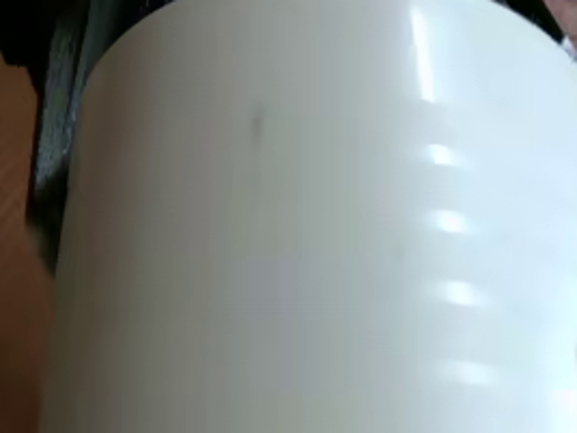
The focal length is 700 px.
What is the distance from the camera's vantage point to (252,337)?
0.064 metres

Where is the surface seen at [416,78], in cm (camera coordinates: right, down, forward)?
(1.3, -1.4, 7.2)

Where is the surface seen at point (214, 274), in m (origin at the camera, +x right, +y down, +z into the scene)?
(-0.007, 0.006, 0.067)

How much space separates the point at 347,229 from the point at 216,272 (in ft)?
0.043

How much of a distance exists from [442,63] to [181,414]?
44mm

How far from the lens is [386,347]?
0.063 meters

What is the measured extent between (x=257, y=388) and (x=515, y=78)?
0.044 m

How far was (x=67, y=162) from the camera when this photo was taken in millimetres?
101

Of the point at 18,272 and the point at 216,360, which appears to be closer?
the point at 216,360

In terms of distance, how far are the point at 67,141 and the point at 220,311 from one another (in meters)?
0.048

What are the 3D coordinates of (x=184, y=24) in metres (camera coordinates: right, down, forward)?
(-0.011, -0.021, 0.079)

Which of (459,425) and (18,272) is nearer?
(459,425)

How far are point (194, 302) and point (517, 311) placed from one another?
0.031 meters

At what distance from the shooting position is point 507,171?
72mm

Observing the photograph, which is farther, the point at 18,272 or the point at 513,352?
the point at 18,272

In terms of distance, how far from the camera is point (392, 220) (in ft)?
0.218

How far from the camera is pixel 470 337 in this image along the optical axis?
64 mm

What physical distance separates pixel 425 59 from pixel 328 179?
0.018 meters

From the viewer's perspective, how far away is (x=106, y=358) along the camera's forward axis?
7.1 centimetres

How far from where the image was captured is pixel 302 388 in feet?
0.203

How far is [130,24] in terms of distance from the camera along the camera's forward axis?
0.120m
